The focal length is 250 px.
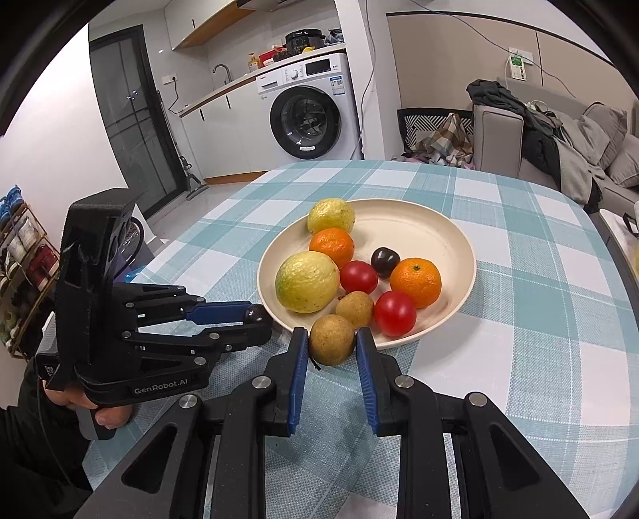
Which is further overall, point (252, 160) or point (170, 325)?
point (252, 160)

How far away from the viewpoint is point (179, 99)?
162.3cm

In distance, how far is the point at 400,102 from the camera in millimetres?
1409

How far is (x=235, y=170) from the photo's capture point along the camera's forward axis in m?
1.957

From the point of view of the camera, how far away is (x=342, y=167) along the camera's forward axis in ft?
1.586

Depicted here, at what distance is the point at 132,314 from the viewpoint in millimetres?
132

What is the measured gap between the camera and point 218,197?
1.925 metres

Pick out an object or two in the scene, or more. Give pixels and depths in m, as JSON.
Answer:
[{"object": "small brown fruit", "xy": [331, 339], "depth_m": 0.115}, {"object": "washing machine", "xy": [312, 119], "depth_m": 1.466}]

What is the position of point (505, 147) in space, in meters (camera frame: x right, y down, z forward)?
(0.728, -0.535, 0.723)

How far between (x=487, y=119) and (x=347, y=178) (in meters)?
0.794

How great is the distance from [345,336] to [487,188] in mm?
375

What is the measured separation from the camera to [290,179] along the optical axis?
0.481 m

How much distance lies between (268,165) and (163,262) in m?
1.654

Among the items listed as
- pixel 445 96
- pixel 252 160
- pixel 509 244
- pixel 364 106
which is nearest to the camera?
pixel 509 244

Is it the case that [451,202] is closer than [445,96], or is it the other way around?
[451,202]

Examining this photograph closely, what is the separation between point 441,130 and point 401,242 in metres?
1.625

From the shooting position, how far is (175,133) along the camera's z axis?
1.787m

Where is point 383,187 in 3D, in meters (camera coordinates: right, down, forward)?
(0.086, -0.145, 0.376)
